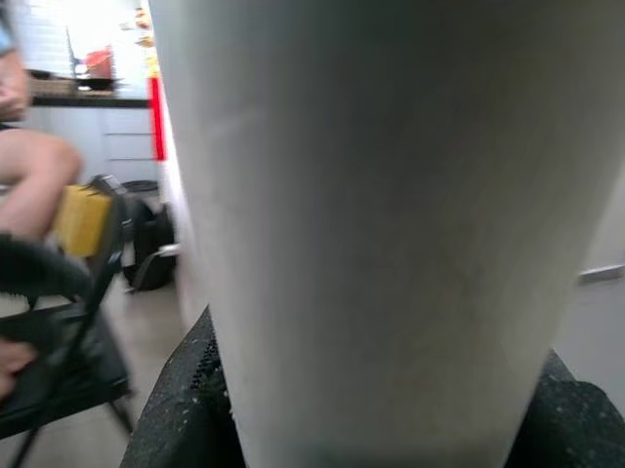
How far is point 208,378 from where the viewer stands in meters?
0.063

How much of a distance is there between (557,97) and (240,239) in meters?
0.043

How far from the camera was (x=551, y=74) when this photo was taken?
1.74 inches

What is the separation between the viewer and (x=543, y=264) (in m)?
0.053

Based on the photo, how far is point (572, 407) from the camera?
0.061 meters

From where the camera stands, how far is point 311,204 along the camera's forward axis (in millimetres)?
50

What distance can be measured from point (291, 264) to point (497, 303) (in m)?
0.028

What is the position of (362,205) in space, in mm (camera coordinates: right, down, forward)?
(6, -3, 49)

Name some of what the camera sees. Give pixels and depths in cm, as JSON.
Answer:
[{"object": "white leg", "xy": [380, 223], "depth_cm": 4.9}]

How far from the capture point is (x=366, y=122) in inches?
1.79

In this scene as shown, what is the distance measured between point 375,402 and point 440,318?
0.69 inches

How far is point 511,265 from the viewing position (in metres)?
0.051

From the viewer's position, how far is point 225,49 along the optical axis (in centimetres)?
4.6

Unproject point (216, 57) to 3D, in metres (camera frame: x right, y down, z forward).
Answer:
(-0.011, -0.020, 0.047)
